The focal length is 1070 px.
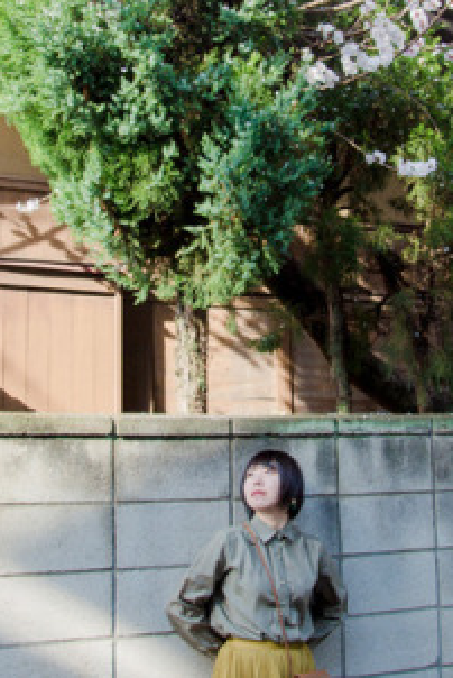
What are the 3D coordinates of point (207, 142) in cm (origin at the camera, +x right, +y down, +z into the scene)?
(-8, -83, 446)

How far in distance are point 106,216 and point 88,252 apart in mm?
1742

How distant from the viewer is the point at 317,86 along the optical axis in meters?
5.04

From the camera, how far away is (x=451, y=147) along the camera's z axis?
5.24m

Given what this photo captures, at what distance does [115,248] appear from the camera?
4886 mm

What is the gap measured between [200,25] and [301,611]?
2625 mm

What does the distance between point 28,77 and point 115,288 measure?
79.5 inches

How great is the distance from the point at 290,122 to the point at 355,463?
4.80ft

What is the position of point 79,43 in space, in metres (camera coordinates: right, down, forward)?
(-0.62, -1.24, 4.39)

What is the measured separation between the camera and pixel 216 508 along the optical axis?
393cm

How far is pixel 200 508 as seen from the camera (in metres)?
3.90

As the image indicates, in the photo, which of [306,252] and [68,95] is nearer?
[68,95]

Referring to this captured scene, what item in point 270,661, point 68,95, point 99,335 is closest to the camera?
point 270,661

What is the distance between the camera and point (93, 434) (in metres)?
3.75

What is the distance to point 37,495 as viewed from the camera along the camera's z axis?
3640 mm

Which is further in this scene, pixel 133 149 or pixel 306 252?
pixel 306 252

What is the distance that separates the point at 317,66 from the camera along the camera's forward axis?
482 centimetres

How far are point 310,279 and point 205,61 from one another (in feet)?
4.74

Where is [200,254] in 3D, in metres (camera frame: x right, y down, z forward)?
(-0.12, -0.39, 4.91)

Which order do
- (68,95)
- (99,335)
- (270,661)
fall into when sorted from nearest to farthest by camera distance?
(270,661), (68,95), (99,335)

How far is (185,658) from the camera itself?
151 inches

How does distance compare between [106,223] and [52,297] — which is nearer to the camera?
[106,223]

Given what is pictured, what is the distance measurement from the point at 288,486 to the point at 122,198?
5.36 ft
